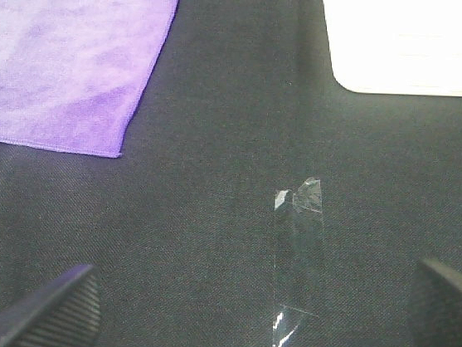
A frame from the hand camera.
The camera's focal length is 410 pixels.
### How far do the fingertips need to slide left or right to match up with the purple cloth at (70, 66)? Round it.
19 cm left

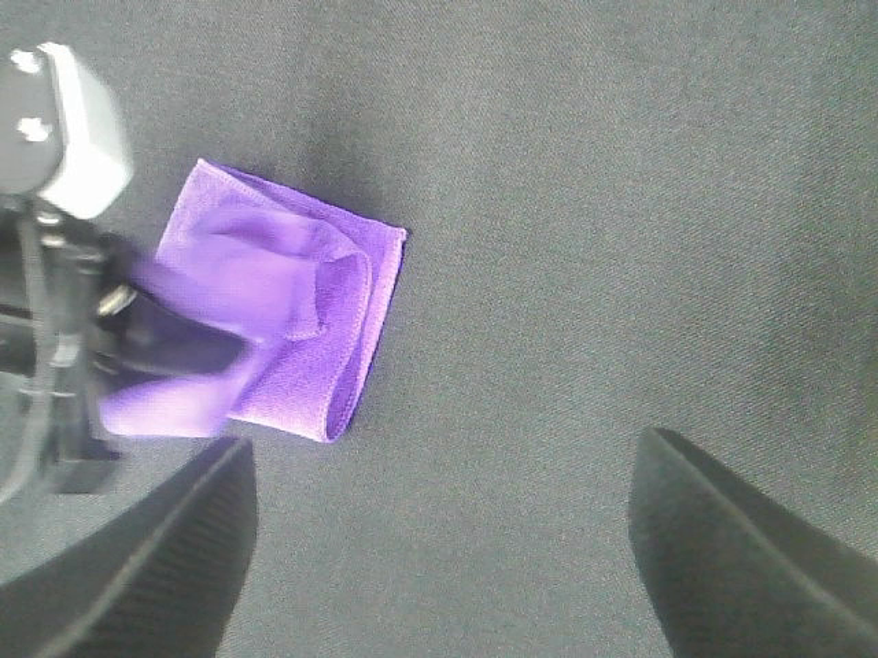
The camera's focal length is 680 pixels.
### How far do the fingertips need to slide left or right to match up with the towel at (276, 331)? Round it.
8 cm left

